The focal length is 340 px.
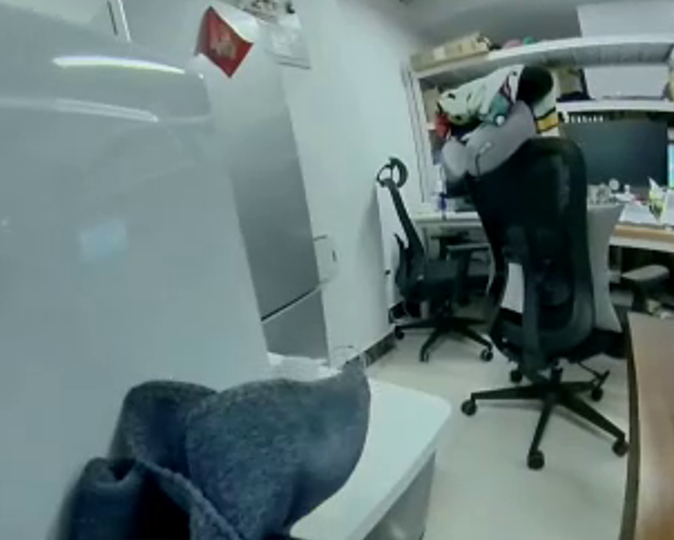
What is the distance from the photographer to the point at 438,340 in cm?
222.0

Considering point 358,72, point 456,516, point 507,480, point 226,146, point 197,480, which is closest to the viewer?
point 197,480

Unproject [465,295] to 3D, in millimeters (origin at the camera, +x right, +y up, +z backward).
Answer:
(741, -125, -2006)

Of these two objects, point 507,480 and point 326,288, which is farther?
point 326,288

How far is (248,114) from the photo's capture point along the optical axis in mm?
856

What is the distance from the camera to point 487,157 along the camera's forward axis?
96.8cm

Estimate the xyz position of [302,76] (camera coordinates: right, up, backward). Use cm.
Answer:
(-11.8, 89.6, -155.9)

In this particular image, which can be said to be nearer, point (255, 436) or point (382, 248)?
point (255, 436)

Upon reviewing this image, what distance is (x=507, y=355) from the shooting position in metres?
1.237

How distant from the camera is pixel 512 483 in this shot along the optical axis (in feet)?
3.366

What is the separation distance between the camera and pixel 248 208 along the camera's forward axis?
2.726 ft

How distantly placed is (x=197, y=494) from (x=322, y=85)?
187.5cm

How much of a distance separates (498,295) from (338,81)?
1.305 m

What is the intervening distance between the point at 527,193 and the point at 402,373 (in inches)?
45.03

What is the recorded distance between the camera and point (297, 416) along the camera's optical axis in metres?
0.094

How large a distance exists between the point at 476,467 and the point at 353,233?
4.002 ft

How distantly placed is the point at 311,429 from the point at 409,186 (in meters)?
2.785

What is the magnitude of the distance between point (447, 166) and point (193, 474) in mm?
1187

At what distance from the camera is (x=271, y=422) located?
0.290ft

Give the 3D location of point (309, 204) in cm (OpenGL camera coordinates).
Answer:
(-11.6, 29.1, -154.1)

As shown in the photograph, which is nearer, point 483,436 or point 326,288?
point 483,436

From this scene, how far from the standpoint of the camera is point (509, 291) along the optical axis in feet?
3.890

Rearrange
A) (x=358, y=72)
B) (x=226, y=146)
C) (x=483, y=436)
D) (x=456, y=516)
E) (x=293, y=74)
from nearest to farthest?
(x=226, y=146) < (x=456, y=516) < (x=483, y=436) < (x=293, y=74) < (x=358, y=72)
